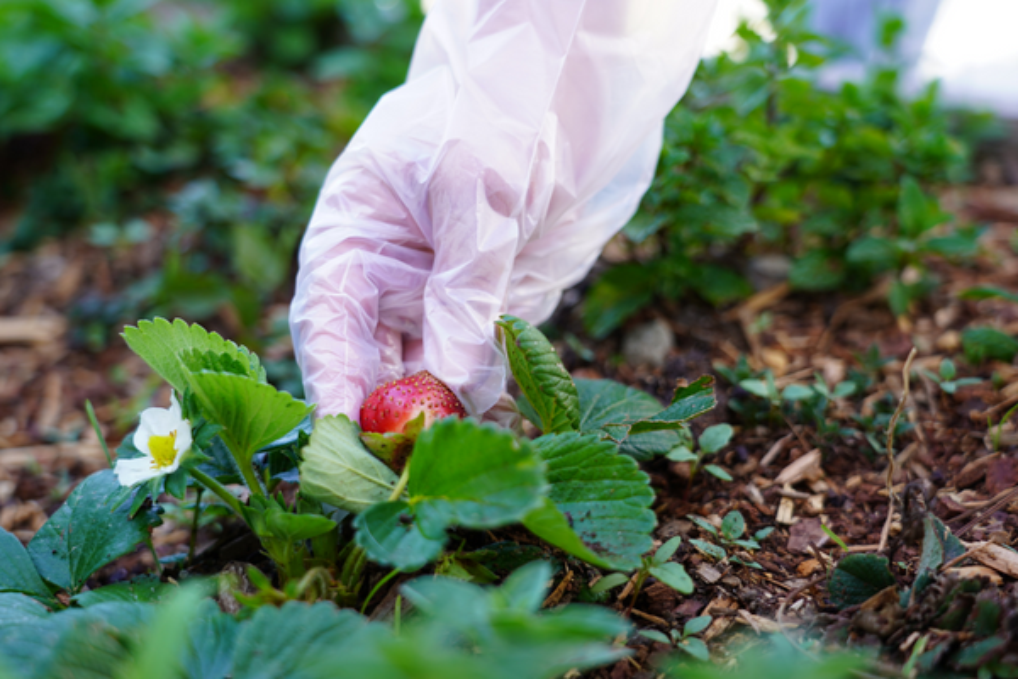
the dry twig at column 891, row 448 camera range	0.27 meters.
